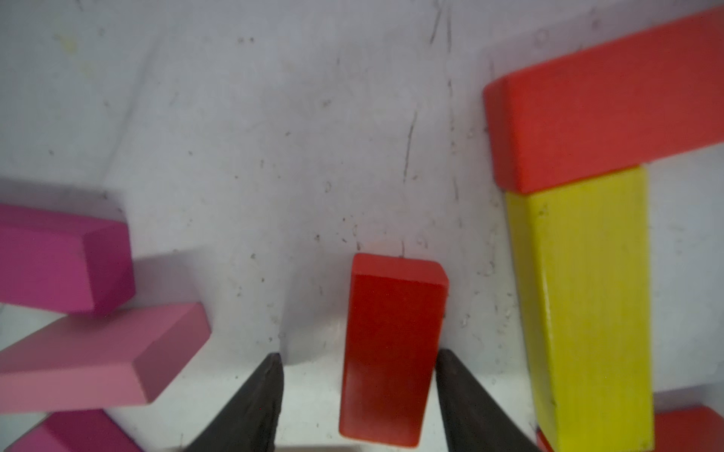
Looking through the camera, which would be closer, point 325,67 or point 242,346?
point 325,67

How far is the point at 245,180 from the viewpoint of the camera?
86 millimetres

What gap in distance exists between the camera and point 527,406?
0.099 meters

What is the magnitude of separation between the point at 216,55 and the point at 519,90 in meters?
0.086

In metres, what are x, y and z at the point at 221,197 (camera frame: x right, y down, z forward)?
(-0.047, -0.008, 0.088)

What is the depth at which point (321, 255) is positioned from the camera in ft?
0.296

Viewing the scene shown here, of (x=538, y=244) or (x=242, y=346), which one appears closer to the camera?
(x=538, y=244)

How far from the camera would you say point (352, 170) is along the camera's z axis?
8.3 centimetres

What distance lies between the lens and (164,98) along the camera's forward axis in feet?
0.267

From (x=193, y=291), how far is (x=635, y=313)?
0.473ft

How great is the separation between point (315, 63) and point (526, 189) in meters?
0.068

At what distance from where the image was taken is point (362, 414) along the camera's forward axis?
8.7 cm

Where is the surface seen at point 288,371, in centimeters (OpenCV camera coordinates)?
(-2.8, 5.7, 10.3)

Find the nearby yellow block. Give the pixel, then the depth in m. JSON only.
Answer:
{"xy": [587, 306], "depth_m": 0.073}

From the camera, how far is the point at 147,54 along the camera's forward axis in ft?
0.258

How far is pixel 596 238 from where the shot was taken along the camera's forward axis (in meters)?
0.069

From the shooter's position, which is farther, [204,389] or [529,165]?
[204,389]

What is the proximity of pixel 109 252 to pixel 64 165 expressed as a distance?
3.4 cm
